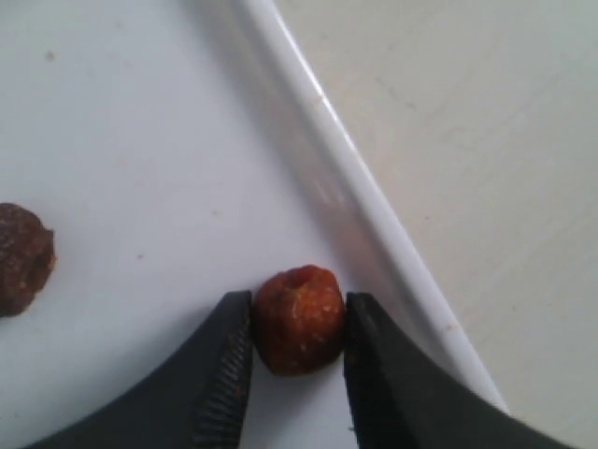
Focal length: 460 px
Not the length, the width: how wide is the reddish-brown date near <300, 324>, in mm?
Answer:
22mm
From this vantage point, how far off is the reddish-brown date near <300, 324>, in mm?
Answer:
102mm
